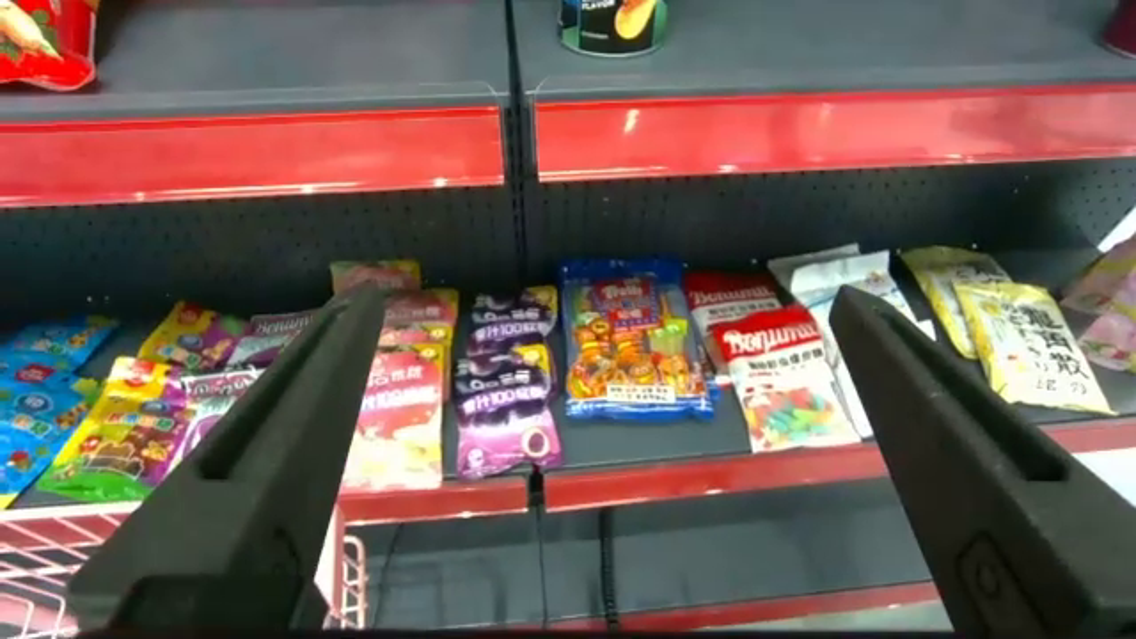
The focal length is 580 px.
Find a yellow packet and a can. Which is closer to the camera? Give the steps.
Yellow packet: at (1035, 364), depth ≈ 68.9 cm
Can: at (609, 27), depth ≈ 32.2 cm
Compare the depths: 32.2 < 68.9
Closer to the camera: can
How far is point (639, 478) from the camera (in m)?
0.618
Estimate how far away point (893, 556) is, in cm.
98.1
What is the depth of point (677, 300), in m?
0.726
